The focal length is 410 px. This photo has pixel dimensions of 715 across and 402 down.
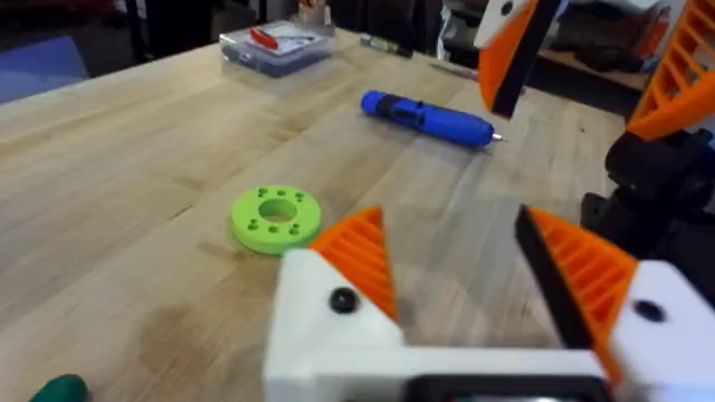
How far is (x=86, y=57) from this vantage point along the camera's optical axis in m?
2.689

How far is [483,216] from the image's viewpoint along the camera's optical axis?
48.5cm

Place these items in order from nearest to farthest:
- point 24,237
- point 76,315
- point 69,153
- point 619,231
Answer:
1. point 76,315
2. point 24,237
3. point 619,231
4. point 69,153

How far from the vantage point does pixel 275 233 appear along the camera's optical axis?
374mm

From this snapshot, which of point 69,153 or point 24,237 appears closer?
point 24,237

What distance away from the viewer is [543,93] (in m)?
0.869

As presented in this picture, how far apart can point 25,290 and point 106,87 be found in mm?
378

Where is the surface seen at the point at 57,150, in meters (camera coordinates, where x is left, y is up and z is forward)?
(0.333, 0.062, 0.456)

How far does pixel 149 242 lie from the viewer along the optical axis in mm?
370

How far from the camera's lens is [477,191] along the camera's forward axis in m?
0.525

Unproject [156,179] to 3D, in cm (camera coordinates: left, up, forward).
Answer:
(21.6, 2.8, 44.4)

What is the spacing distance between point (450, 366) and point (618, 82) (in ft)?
6.106

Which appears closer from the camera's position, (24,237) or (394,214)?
(24,237)

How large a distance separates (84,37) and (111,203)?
10.825 feet

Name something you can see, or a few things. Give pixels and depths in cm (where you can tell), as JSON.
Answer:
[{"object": "clear box", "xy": [276, 63]}, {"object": "blue screwdriver", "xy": [427, 116], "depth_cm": 60.4}]

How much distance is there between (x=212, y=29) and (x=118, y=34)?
1.128m

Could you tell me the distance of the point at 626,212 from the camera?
405mm

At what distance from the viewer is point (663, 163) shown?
359 mm
